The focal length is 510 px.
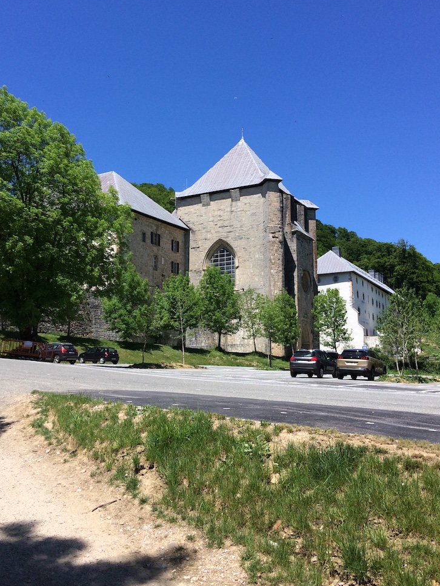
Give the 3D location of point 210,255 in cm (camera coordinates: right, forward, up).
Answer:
(-109, 5510, 412)

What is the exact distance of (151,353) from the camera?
4260cm

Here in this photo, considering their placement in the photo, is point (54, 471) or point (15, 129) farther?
point (15, 129)

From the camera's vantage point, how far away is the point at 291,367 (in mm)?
28771

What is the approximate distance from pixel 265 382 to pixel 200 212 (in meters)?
37.8

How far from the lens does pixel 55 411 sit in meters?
9.06

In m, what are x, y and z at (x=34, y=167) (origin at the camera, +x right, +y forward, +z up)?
(-9.91, 26.72, 6.71)

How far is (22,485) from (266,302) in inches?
1644

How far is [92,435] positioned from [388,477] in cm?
429

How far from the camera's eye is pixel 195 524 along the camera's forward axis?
529cm

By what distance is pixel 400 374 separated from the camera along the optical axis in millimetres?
37277

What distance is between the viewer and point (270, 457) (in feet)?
19.6

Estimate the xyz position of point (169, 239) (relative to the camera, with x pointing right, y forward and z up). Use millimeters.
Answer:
(-5383, 54016, 5723)

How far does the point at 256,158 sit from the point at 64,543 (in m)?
55.8

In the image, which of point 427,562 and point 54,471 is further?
point 54,471

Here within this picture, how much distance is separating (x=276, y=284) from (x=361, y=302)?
27058mm

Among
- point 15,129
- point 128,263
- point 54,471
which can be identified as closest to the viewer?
point 54,471

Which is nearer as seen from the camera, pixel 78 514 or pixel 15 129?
pixel 78 514

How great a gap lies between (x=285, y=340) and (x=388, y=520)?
42878 millimetres

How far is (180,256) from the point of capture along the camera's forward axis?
183 feet

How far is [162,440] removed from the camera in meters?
6.79

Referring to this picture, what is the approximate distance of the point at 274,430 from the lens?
6745 mm

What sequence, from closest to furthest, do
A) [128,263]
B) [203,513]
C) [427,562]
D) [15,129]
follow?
1. [427,562]
2. [203,513]
3. [15,129]
4. [128,263]
